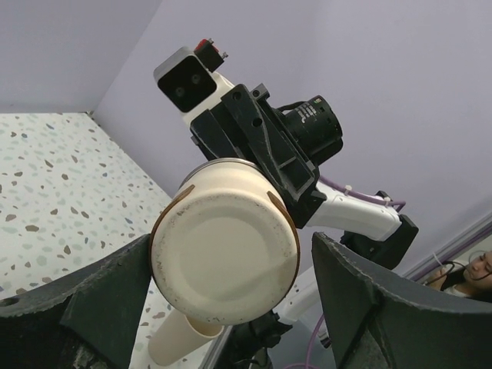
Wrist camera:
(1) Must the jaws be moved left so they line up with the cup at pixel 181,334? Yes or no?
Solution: Yes
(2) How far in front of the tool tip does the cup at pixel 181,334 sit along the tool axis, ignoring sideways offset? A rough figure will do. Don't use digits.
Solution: Sixty-one millimetres
